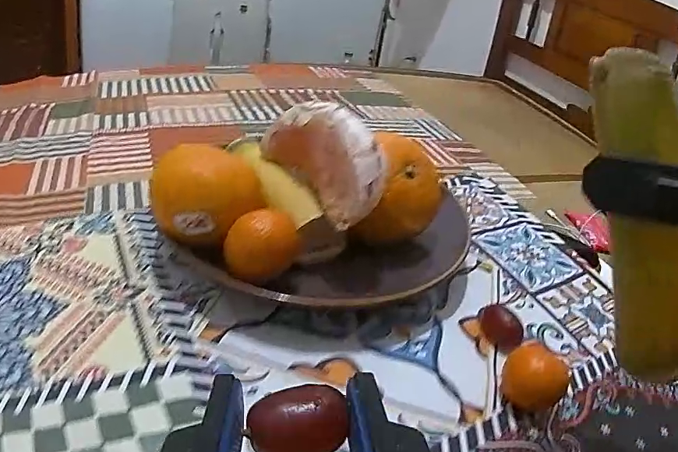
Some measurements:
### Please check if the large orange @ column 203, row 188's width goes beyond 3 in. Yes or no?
no

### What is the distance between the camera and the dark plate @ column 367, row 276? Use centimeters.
approx. 26.0 cm

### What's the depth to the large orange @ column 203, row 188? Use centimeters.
approx. 23.1 cm

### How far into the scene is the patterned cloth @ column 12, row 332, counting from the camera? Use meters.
approx. 0.214 m

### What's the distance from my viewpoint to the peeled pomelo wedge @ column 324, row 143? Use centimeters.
approx. 24.2 cm

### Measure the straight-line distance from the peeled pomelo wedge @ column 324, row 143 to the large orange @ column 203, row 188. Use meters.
approx. 0.066 m

